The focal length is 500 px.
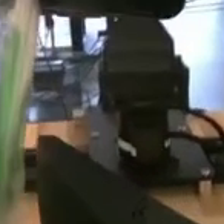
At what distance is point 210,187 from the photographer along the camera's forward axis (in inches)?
23.01

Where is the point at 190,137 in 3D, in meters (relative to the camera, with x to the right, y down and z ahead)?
(0.084, 0.027, 0.619)

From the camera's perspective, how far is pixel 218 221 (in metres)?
0.533

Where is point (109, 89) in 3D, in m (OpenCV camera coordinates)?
(-0.004, -0.024, 0.552)

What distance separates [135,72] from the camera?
0.539m

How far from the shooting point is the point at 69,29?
10.926ft

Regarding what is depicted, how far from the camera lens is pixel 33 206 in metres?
0.557

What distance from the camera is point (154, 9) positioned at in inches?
6.87

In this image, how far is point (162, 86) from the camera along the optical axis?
0.551 meters

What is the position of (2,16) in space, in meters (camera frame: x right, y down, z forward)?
(-0.023, -0.021, 0.106)

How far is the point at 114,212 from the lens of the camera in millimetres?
75

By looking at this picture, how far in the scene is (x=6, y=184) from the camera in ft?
0.351
